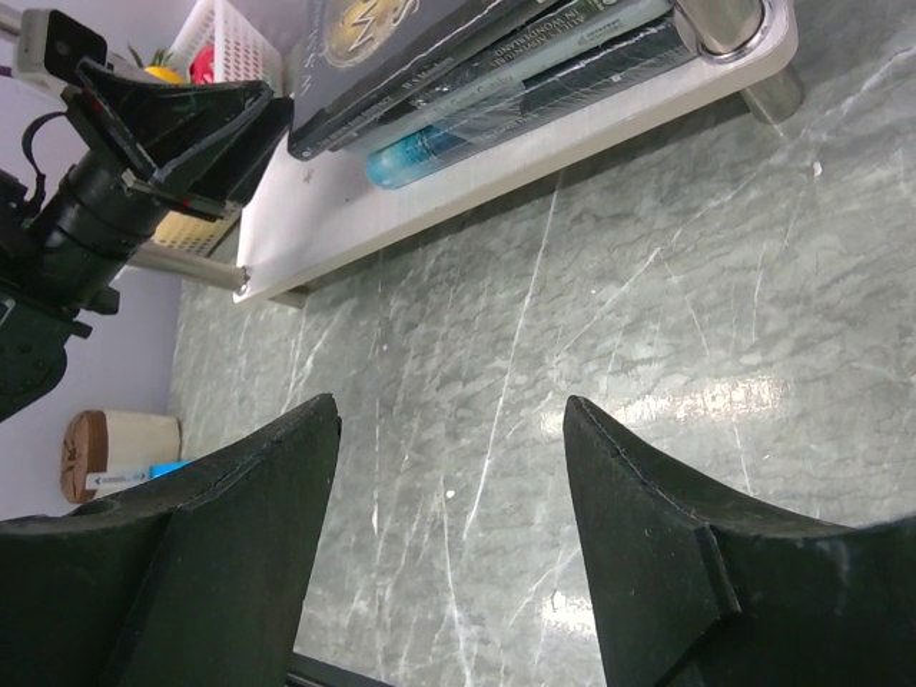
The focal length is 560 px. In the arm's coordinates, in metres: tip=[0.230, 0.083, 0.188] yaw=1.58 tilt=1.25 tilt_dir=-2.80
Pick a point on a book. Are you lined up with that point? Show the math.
Book: pixel (574, 27)
Where the gripper would land if lowered straight down: (725, 442)
Gap right in the image: about 0.000 m
Gap up in the image: about 0.168 m
Image right, in the arm's axes = (cos(yaw), sin(yaw)) = (cos(1.58), sin(1.58)) = (-0.009, 1.000)
Image up, in the arm's axes = (-sin(yaw), cos(yaw)) = (-1.000, -0.009)
Move = gap right * image right + gap up * image up = 0.000 * (-0.009, 1.000) + 0.168 * (-1.000, -0.009) = (-0.168, -0.002) m
Goal = tip + move = (0.230, 0.083) + (-0.168, -0.002) = (0.062, 0.081) m
Distance to move = sqrt((-0.168)^2 + (-0.002)^2) = 0.168 m
Lined up (within 0.02 m)? 0.168 >= 0.02, so no
